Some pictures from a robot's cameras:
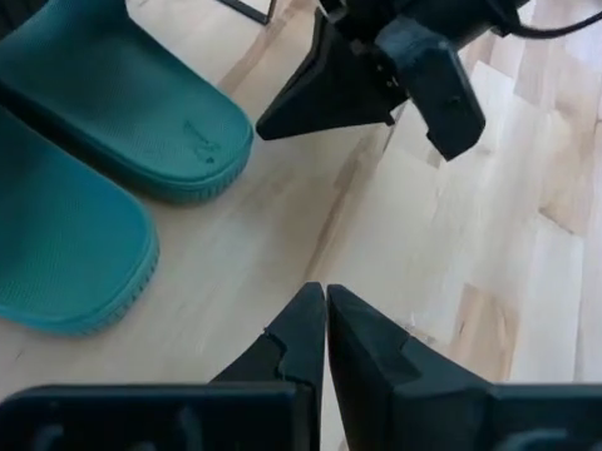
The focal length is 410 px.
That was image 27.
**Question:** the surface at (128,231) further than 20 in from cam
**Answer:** nope

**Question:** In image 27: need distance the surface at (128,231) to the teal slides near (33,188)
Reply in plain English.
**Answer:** They're about 2.0 in apart.

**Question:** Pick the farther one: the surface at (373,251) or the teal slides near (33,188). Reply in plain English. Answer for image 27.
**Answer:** The surface at (373,251) is deeper.

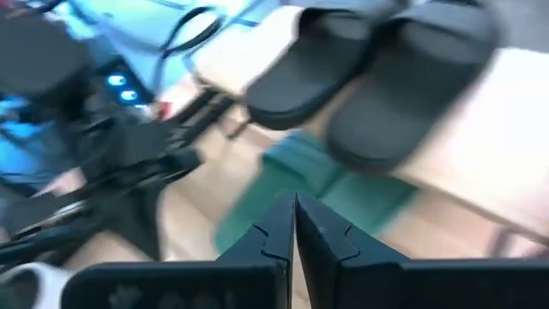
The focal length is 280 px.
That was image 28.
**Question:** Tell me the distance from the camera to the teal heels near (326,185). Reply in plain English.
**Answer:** 15.2 in from the camera.

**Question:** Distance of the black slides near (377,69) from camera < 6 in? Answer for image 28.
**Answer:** nope

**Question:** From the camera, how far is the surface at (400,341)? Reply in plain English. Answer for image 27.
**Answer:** It's roughly 2.8 in from the lens.

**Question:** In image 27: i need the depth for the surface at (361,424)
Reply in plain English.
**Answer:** About 2.8 in.

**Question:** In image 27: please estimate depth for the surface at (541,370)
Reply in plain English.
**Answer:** Depth: 10.3 in.

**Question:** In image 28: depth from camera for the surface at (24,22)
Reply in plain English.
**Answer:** That's 8.3 in.

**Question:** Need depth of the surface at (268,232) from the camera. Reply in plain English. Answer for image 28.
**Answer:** Approximately 2.8 in.

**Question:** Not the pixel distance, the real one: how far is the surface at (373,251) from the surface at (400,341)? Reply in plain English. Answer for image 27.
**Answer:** Around 7.7 in, point to point.

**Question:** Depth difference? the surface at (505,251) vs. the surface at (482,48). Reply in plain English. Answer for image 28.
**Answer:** The surface at (505,251) sits 2.4 in further back.

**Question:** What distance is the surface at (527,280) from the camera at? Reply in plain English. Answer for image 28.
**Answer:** 1.4 in or so.

